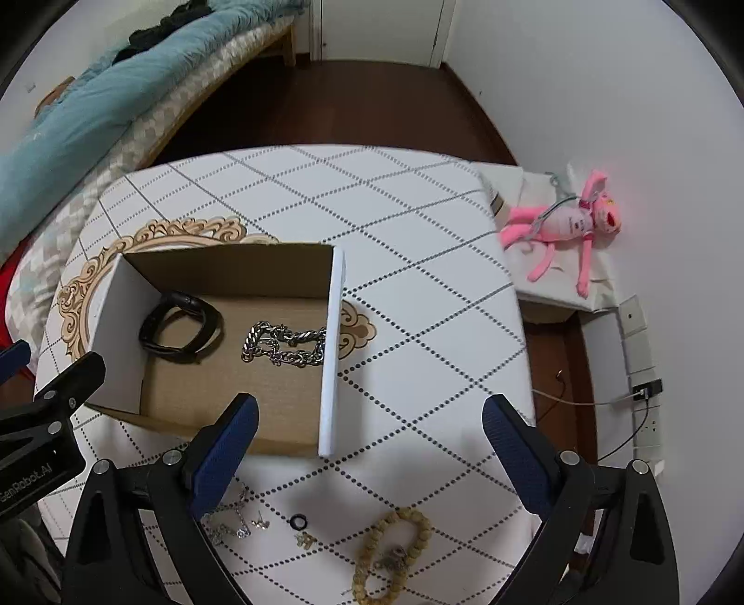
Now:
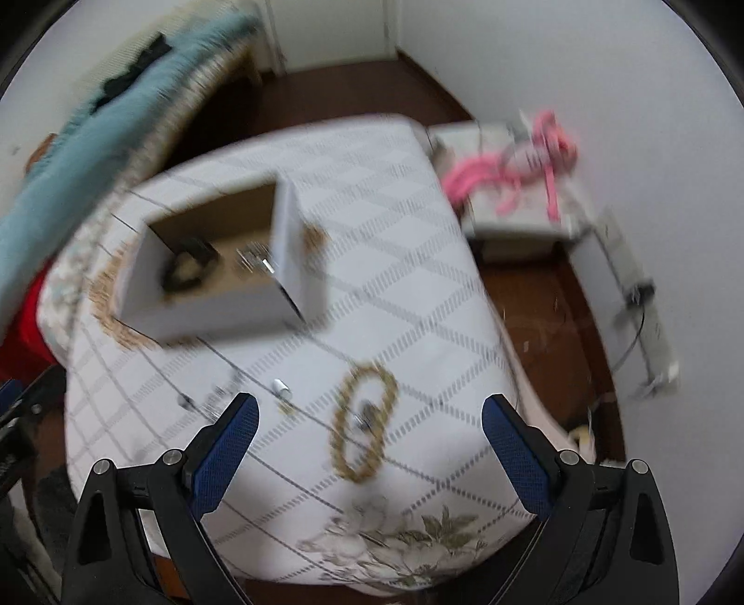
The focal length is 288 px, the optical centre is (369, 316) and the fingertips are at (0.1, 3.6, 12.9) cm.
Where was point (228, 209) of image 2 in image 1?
[246, 263]
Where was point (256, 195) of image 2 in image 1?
[291, 255]
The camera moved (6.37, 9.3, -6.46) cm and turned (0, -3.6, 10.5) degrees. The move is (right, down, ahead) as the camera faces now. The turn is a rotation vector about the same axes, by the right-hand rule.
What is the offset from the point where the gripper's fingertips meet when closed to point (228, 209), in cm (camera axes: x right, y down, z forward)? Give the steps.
In image 1: (246, 263)
Lens distortion: too large to triangulate
Depth ~ 26.0 cm
Right of the camera ~ -14.7 cm
Down from the camera ~ -11.2 cm
From the fingertips = (right, down, depth) - fingertips = (-14.7, -11.2, 26.0) - (0.1, 3.6, 12.9) = (-14.8, -14.8, 13.1) cm
Between the fingers? no
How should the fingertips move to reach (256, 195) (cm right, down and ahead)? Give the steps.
In image 1: (291, 255)
Lens distortion: too large to triangulate
Depth ~ 25.4 cm
Right of the camera ~ -11.3 cm
Down from the camera ~ -12.1 cm
From the fingertips = (right, down, depth) - fingertips = (-11.3, -12.1, 25.4) - (0.1, 3.6, 12.9) = (-11.4, -15.7, 12.5) cm
Between the fingers? no
